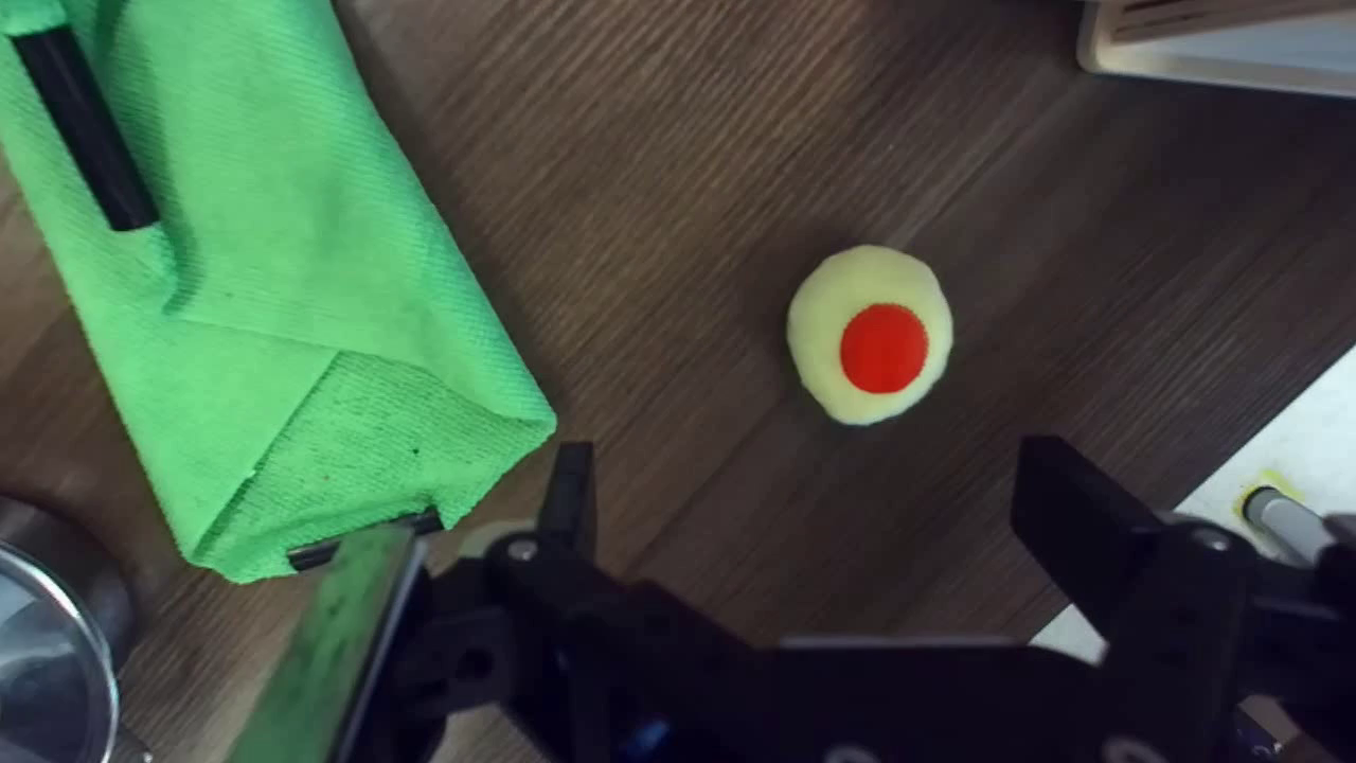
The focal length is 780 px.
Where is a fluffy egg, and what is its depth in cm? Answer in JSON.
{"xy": [868, 334], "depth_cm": 23.6}
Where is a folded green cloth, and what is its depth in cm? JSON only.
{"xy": [274, 266], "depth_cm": 21.7}
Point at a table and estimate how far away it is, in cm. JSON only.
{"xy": [678, 319], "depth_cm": 25.6}
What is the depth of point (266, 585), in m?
0.263
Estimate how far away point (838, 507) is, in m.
0.287
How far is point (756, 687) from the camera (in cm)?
8.1
